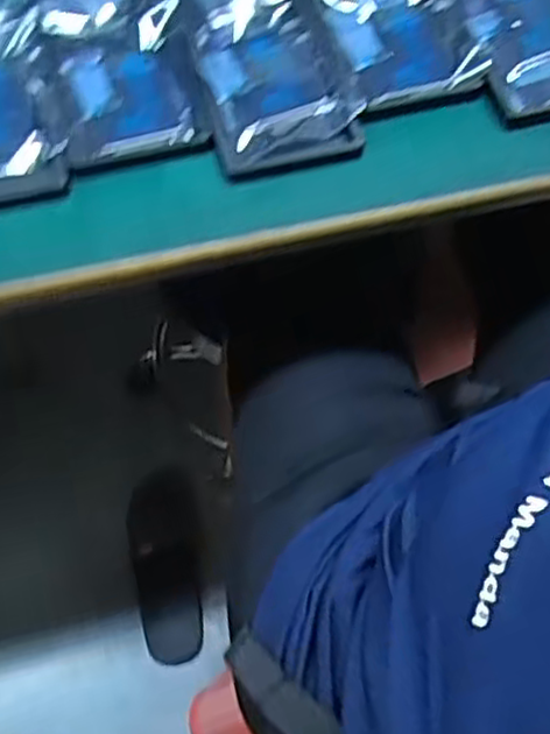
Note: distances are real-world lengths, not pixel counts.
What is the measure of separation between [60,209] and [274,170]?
5.34 inches

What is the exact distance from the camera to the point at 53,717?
1033 millimetres

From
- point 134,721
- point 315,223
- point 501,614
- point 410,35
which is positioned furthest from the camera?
point 134,721

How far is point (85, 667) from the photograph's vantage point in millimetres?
1066

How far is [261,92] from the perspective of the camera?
0.540 metres

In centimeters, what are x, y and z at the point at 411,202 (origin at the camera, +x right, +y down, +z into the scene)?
(8.7, -10.5, 51.9)

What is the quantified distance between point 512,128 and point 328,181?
0.433 feet

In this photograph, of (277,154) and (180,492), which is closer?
(277,154)

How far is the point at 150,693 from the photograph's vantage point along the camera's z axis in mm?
1056

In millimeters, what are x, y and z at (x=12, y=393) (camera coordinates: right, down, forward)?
(-366, 36, 1138)

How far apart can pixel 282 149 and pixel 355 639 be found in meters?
0.294

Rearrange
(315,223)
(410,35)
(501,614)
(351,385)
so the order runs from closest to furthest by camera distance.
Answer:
(501,614) → (315,223) → (410,35) → (351,385)

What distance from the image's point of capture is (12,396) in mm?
1140

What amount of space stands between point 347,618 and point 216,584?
25.84 inches

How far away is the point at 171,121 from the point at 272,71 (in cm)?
8.2

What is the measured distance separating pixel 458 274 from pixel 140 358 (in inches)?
19.61

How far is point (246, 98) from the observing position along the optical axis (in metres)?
0.535

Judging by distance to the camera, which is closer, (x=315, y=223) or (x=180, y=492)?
(x=315, y=223)

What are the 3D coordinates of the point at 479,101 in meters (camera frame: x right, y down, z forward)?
(0.137, -0.178, 0.549)

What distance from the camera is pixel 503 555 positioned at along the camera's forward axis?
0.817ft

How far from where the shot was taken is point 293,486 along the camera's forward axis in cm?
55.7

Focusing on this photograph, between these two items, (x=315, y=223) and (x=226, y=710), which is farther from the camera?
(x=226, y=710)

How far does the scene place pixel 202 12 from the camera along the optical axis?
555mm
